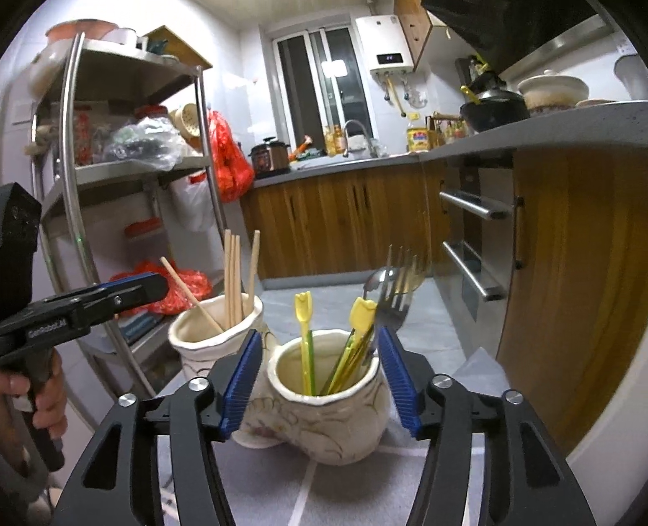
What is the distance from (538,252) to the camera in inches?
13.61

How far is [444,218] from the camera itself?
109.1cm

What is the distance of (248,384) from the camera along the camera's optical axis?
0.094m

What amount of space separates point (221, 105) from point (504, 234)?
1814 mm

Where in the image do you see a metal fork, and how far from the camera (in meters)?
(394,294), 0.172 meters

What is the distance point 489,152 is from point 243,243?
1.538 metres

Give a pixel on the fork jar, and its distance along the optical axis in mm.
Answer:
(325, 416), 141 mm

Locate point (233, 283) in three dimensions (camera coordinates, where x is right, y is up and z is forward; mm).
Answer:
(-80, -17, 218)

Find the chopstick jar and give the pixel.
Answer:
(204, 340)

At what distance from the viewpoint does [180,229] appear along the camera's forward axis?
1083 millimetres

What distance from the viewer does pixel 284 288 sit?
1840 mm

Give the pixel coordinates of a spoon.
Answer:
(373, 281)

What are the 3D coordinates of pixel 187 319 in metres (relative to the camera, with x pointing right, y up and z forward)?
(-0.119, -0.049, 0.200)

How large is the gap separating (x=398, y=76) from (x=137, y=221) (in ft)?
6.681

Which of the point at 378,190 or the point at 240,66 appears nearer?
the point at 378,190

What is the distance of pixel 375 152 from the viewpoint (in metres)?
1.789

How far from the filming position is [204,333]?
208mm

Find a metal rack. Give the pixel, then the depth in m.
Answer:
(125,169), 0.450 m

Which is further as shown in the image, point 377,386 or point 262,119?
point 262,119

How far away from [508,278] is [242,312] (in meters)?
0.565

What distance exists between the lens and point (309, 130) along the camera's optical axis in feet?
6.770

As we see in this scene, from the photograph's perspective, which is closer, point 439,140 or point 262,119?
point 439,140
